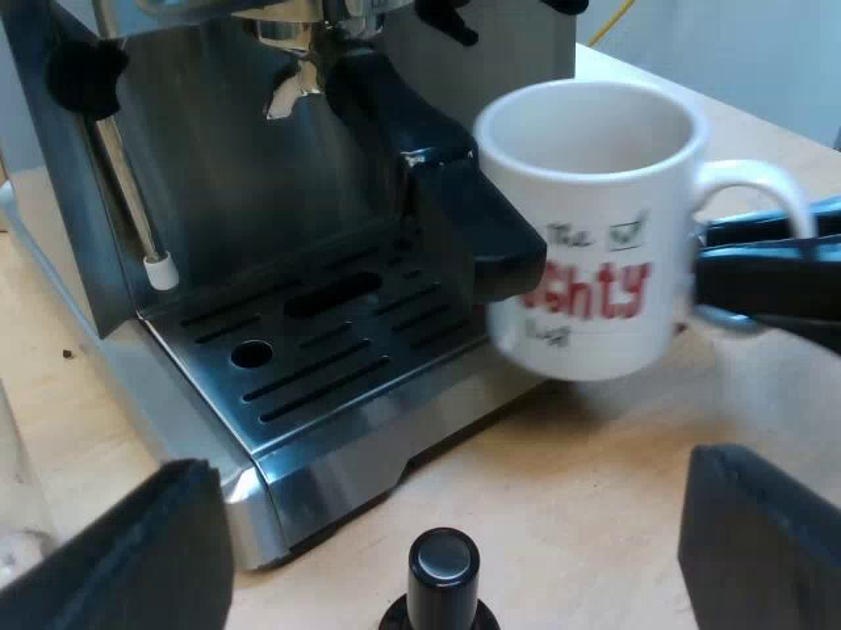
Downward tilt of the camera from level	39 deg
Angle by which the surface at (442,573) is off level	9 deg
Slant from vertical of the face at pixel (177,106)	0 deg
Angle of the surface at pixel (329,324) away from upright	89 deg
